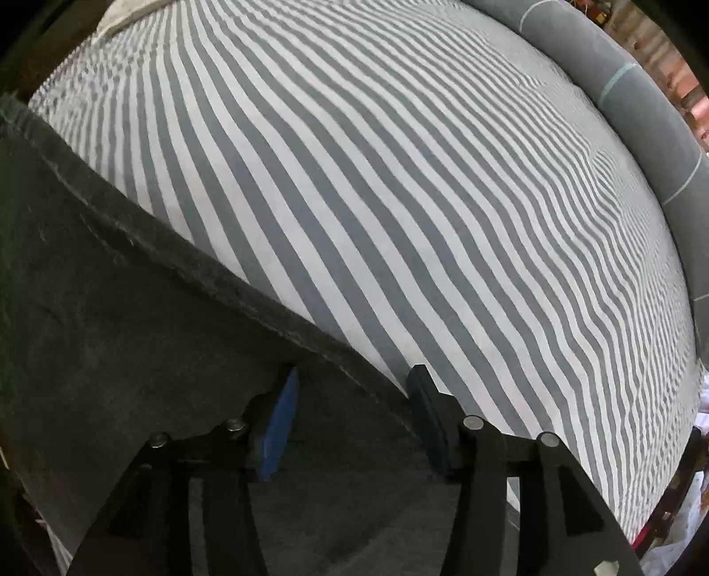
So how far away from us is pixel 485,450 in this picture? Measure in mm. Approx. 61 mm
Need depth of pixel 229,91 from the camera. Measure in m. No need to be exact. Approx. 0.14 m
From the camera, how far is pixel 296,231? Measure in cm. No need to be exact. Approx. 13 cm
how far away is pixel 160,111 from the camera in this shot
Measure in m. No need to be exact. Approx. 0.14 m
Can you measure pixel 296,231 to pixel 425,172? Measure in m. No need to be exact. Approx. 0.08 m
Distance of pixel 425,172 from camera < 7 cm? No
